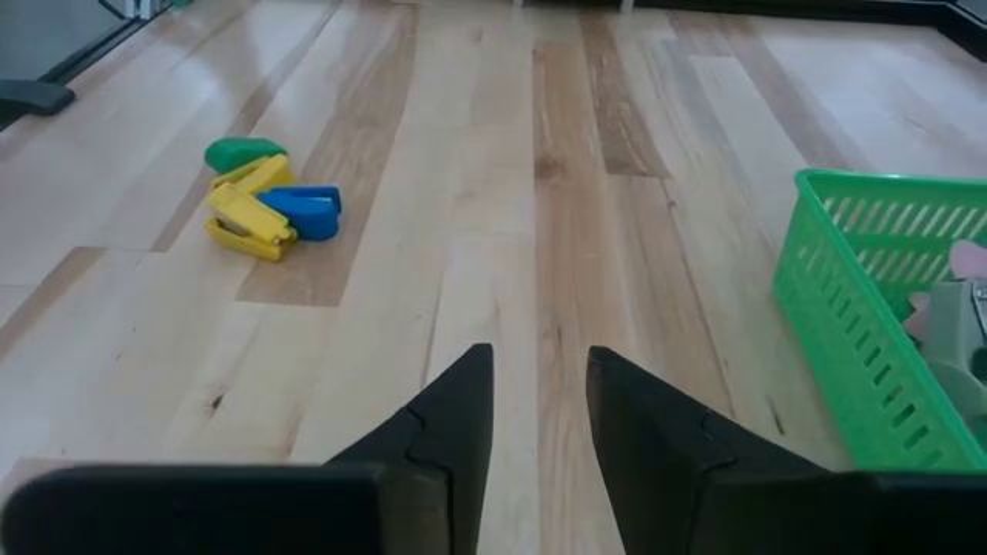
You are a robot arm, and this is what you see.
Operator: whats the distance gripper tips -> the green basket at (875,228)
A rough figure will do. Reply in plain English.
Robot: Around 200 millimetres to the green basket at (875,228).
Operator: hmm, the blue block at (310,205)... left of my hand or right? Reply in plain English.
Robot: The blue block at (310,205)? left.
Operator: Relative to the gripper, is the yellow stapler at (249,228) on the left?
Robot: yes
